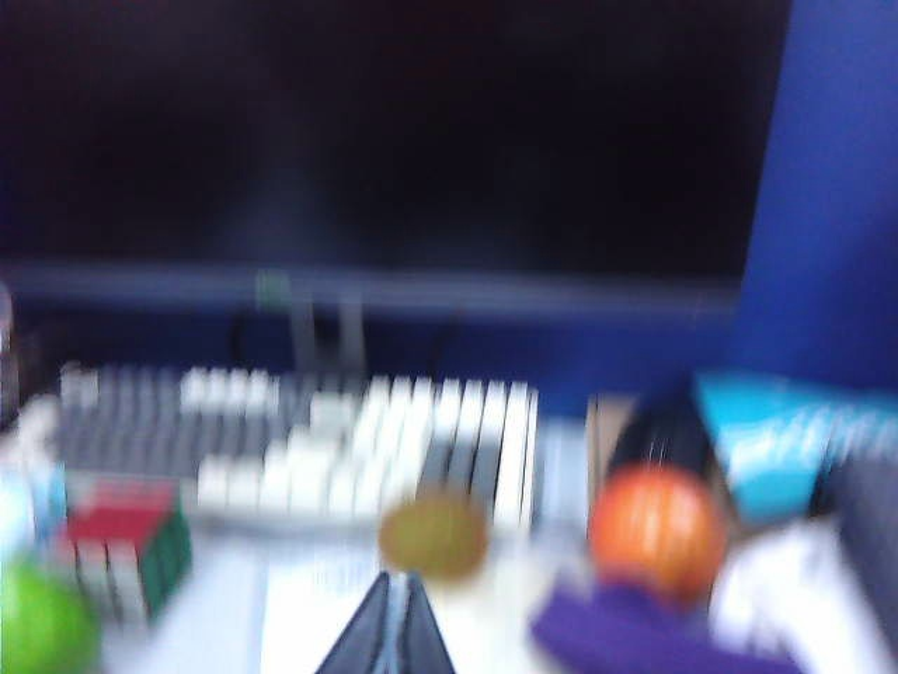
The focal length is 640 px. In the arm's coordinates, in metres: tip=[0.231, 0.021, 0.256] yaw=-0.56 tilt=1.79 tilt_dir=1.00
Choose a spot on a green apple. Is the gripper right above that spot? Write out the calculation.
Green apple: at (48, 628)
Spot straight below the gripper: below the picture
Gap right in the picture ~ -0.207 m
Gap up in the picture ~ 0.174 m
Picture right, in the arm's axes = (cos(yaw), sin(yaw)) = (cos(-0.56), sin(-0.56)) = (0.847, -0.531)
Picture up, in the arm's axes = (-sin(yaw), cos(yaw)) = (0.531, 0.847)
Move = gap right * picture right + gap up * picture up = -0.207 * (0.847, -0.531) + 0.174 * (0.531, 0.847) = (-0.083, 0.257) m
Target = tip + move = (0.231, 0.021) + (-0.083, 0.257) = (0.148, 0.278) m
Distance to move = sqrt((-0.083)**2 + 0.257**2) = 0.270 m
Lined up (within 0.02 m)? 0.270 >= 0.02, so no
